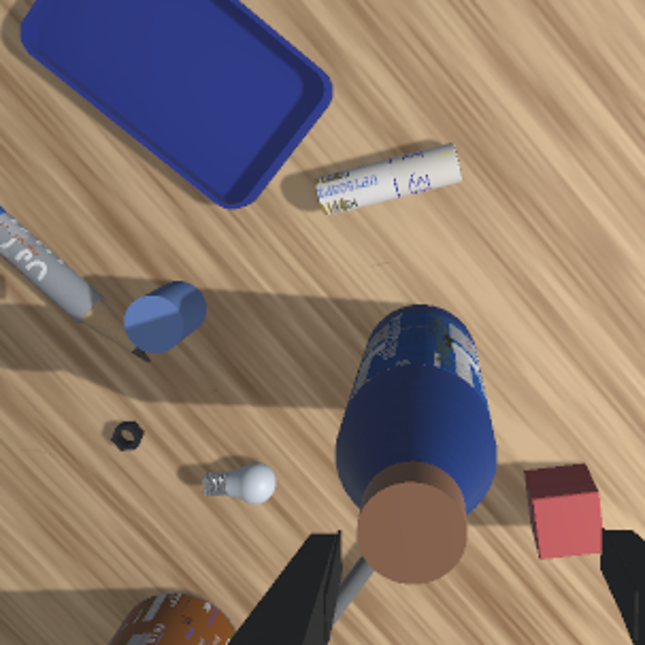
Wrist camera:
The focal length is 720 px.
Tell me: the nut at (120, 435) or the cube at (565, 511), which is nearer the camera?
The cube
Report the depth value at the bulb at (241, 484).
About 36.3 cm
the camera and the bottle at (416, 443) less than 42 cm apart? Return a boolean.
True
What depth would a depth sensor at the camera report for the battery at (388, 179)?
About 31.6 cm
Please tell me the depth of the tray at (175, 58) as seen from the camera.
About 33.3 cm
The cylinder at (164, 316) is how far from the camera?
About 33.0 cm
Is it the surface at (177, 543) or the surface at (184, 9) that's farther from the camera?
The surface at (177, 543)
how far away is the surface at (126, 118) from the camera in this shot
About 34.3 cm
